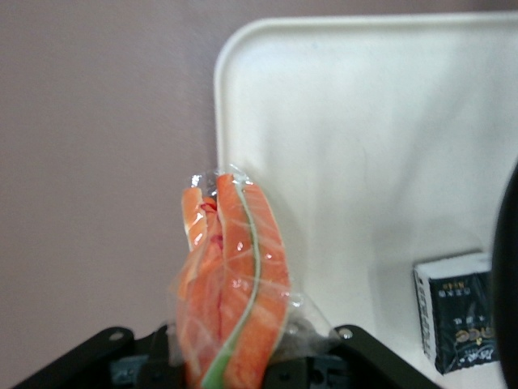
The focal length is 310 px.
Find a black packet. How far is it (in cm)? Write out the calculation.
Pixel: (452, 312)
Edges: (450, 257), (465, 368)
Apparent size = √((465 − 450)² + (368 − 257)²) = 112 px
Physical size ≈ 7.1 cm
Distance = focal length × physical size ÷ apparent size = 310 × 7.1 ÷ 112 = 19.7 cm
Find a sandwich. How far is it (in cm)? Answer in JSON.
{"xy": [233, 275], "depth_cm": 11.1}
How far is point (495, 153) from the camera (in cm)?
19.3
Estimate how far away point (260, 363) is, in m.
0.08
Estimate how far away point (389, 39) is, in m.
0.18
